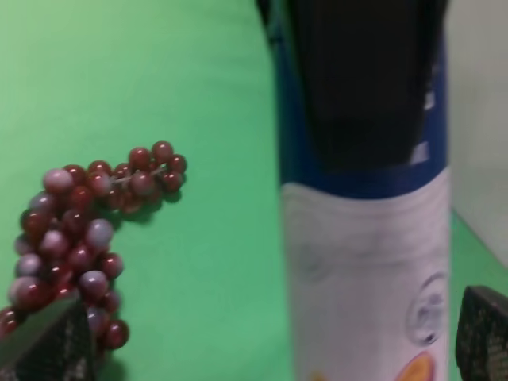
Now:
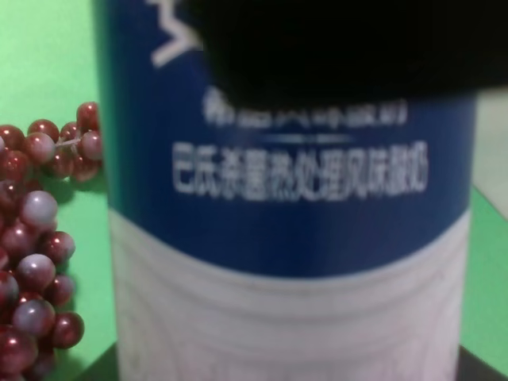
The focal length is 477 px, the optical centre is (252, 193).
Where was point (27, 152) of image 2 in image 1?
[90, 187]
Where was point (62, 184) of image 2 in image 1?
[113, 215]
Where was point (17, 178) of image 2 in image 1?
[81, 208]
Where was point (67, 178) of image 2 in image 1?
[117, 211]
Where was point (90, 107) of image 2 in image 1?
[140, 151]
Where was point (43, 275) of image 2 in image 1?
[98, 288]
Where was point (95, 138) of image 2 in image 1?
[143, 177]
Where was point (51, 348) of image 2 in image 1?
[103, 349]
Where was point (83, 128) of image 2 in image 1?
[133, 168]
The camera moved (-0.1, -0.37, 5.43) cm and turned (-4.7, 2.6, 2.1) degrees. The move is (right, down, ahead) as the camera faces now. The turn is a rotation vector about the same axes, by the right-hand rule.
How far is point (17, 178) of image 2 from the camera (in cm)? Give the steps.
Same point in image 1: (81, 208)
Lens distortion: small
Without the rotation = (81, 208) rotated by (4.7, -2.6, -2.1) degrees = (56, 176)
Disparity in x = 56 − 17 = 39 px
Pixels from centre = 56 − 252 = -196 px
Depth = (focal length × move right − pixels from centre × move ahead) ÷ disparity = (477 × (-0.1) − (-196) × 5.43) ÷ 39 = (-47.7 − (-1064.28)) ÷ 39 = 1016.58 ÷ 39 = 26.1 cm
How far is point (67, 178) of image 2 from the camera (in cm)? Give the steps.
Same point in image 1: (117, 211)
Lens distortion: small
Without the rotation = (117, 211) rotated by (4.7, -2.6, -2.1) degrees = (93, 177)
Disparity in x = 93 − 67 = 26 px
Pixels from centre = 93 − 252 = -159 px
Depth = (focal length × move right − pixels from centre × move ahead) ÷ disparity = (477 × (-0.1) − (-159) × 5.43) ÷ 26 = (-47.7 − (-863.37)) ÷ 26 = 815.67 ÷ 26 = 31.4 cm
